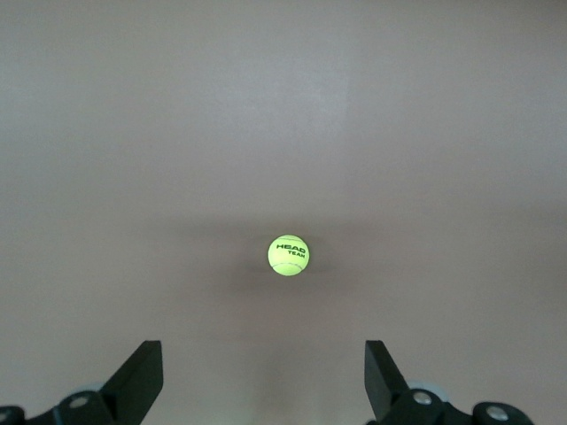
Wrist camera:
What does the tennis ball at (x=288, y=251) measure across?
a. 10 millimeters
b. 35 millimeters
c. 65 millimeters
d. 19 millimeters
c
